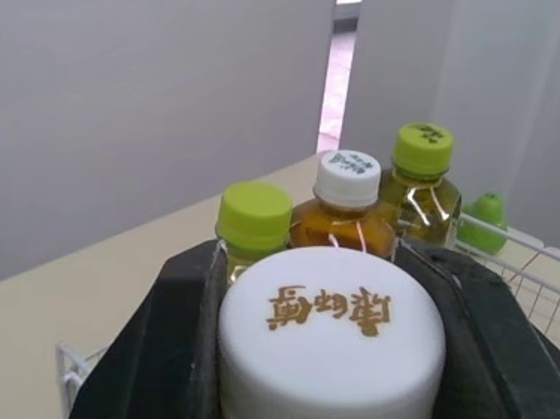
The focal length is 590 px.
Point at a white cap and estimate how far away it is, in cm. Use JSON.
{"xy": [329, 379], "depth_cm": 6.8}
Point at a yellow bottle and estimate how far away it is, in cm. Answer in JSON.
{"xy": [342, 218], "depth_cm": 28.2}
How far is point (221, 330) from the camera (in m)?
0.077
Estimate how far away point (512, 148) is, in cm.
108.7
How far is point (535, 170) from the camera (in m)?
1.078
